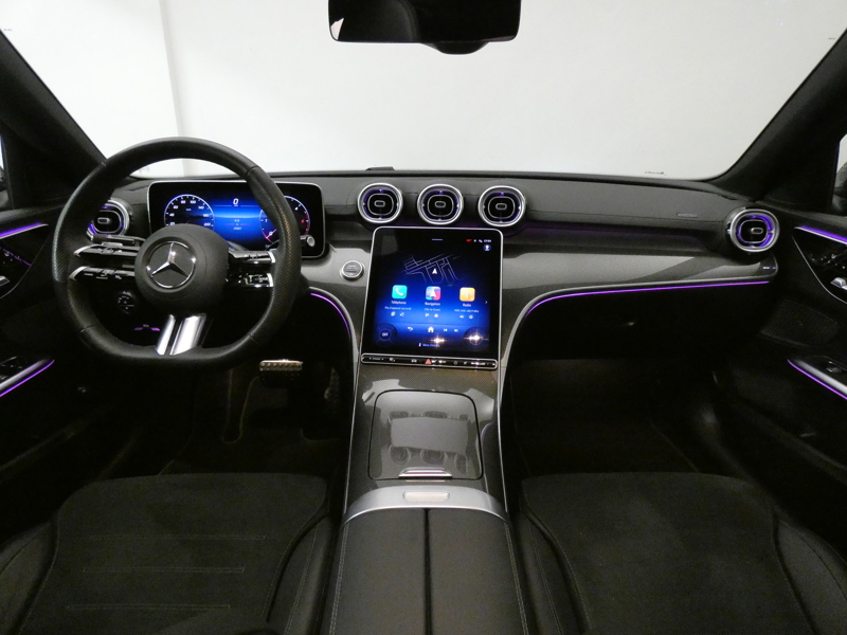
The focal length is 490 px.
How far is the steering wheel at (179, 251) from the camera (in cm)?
74.5
